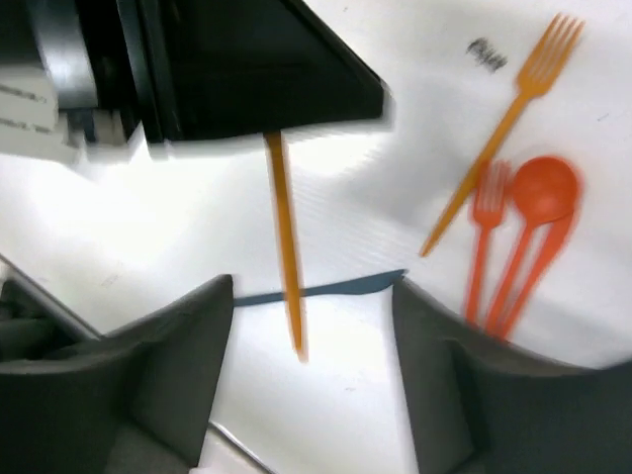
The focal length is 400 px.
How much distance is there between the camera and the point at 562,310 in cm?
25.7

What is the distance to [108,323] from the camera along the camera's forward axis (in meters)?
0.45

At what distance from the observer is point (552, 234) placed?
10.07 inches

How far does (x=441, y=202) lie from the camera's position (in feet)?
0.95

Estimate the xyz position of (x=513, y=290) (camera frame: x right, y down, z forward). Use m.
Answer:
(0.136, 0.037, 0.268)

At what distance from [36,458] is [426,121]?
29.3cm

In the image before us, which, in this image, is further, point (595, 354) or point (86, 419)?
point (595, 354)

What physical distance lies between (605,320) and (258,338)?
267mm

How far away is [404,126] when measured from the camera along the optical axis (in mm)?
299

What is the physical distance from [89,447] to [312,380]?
301 mm

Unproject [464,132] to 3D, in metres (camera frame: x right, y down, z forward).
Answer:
(0.107, -0.075, 0.280)

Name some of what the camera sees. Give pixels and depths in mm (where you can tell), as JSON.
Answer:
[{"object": "orange fork", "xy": [510, 116], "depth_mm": 262}, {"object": "orange spoon", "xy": [540, 196], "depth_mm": 250}, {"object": "slim orange utensil", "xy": [285, 237]}, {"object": "dark blue knife", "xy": [332, 288], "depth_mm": 329}]

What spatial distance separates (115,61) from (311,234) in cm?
24.3

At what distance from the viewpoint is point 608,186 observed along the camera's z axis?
244mm

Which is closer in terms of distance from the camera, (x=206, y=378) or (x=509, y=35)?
(x=206, y=378)

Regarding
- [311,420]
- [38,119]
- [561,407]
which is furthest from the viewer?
[38,119]

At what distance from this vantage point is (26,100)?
391 mm

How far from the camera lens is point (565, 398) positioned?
0.109 ft
